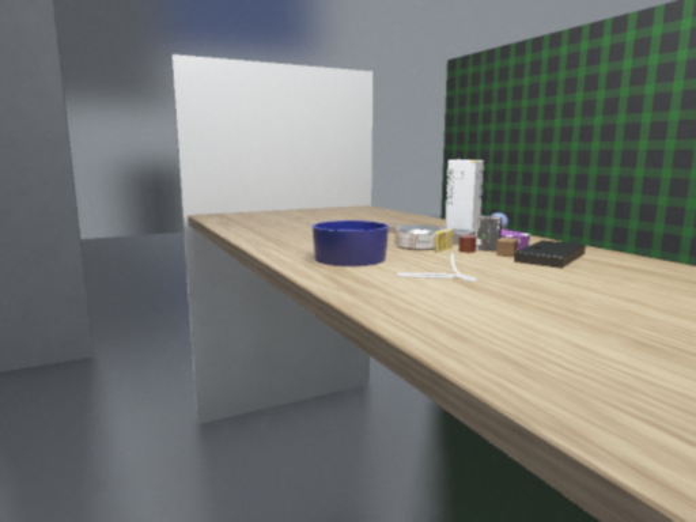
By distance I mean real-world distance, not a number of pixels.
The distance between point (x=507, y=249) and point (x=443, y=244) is 10.8 cm.
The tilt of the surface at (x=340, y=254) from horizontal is 85°.
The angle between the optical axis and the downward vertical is 78°.
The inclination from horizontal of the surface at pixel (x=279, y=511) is 0°.
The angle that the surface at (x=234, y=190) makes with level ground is 90°.
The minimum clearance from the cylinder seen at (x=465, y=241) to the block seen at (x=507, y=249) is 3.9 cm.
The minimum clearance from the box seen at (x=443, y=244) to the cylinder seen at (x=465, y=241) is 2.0 cm.
